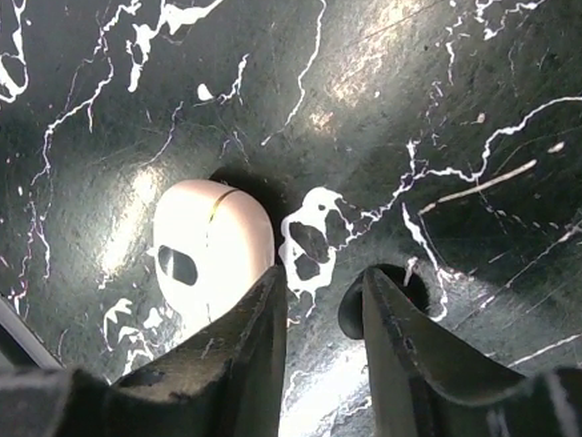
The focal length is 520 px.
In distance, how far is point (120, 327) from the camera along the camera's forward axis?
0.839 ft

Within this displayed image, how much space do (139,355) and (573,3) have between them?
0.748 ft

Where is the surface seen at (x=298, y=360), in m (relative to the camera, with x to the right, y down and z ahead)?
(0.003, 0.054, 0.200)

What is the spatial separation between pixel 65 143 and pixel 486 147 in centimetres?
17.6

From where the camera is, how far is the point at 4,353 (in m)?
0.332

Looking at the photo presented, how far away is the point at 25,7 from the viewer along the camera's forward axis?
214 millimetres

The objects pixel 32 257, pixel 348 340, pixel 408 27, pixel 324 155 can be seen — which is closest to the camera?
pixel 408 27

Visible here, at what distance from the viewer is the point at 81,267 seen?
0.256m

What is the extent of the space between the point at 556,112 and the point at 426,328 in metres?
0.068

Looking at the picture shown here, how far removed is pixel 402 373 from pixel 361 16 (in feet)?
0.339

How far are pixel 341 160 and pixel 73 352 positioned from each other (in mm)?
203

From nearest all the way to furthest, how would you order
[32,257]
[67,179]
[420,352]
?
1. [420,352]
2. [67,179]
3. [32,257]

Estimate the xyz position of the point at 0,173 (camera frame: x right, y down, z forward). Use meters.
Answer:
(-0.143, -0.022, 0.266)

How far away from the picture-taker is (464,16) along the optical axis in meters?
0.127

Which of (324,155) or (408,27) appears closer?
(408,27)

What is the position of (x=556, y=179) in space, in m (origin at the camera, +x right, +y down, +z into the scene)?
(0.068, -0.010, 0.129)

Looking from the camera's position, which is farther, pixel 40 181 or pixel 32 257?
pixel 32 257

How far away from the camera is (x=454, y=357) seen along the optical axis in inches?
3.11

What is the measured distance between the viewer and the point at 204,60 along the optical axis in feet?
0.576

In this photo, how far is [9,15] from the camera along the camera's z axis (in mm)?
221

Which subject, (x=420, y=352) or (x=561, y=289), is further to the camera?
(x=561, y=289)

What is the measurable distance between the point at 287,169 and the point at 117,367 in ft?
0.517

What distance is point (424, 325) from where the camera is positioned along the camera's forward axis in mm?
95
